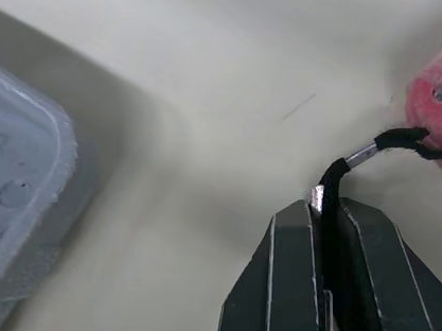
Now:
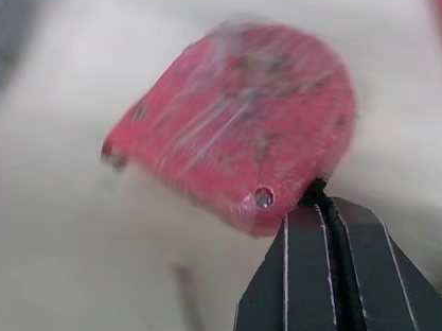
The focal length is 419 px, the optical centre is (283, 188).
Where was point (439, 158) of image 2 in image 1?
out of view
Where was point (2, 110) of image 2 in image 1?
[46, 319]
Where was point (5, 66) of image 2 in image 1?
[59, 259]
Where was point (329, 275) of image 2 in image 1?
on the gripper
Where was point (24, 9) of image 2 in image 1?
[96, 168]
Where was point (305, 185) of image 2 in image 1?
moved
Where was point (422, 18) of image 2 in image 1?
out of view
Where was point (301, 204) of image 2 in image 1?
on the gripper
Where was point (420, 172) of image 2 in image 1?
out of view
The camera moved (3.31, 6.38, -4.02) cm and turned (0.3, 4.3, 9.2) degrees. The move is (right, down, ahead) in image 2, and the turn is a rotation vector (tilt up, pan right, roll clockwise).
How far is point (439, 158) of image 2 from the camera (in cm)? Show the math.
Match in image 1: out of view, so can't triangulate
Depth by eye ≈ 12.7 cm
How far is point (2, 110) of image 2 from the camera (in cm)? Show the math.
Match in image 1: (46, 319)
Lens distortion: small
With the camera's turn undone = (46, 319) rotated by (-0.3, -4.3, -9.2) degrees = (28, 368)
Disparity in y = 368 − 110 = 258 px
Pixels from centre = 368 − 188 = 180 px
Depth = (focal length × move down − pixels from centre × move ahead) / disparity = (419 × 6.38 − 180 × (-4.02)) / 258 = (2673.22 − (-723.6)) / 258 = 3396.82 / 258 = 13.2 cm
